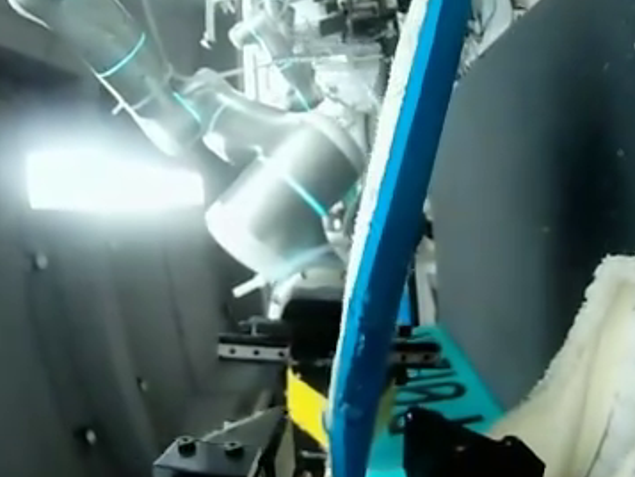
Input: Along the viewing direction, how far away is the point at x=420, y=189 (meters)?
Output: 0.075
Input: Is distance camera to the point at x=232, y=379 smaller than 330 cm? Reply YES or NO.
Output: NO
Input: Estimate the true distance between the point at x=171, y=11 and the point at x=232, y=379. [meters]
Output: 5.014
